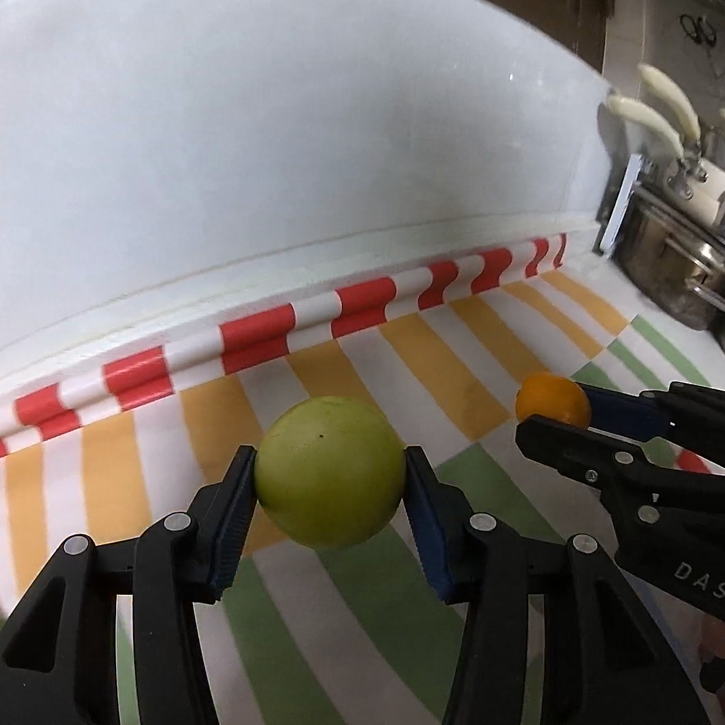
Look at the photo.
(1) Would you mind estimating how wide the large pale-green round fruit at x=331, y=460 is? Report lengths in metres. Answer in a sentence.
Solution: The span of the large pale-green round fruit at x=331, y=460 from edge to edge is 0.045 metres.
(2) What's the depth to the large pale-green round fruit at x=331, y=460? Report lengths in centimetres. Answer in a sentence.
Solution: Measured from the camera, the large pale-green round fruit at x=331, y=460 is 9.6 centimetres away.
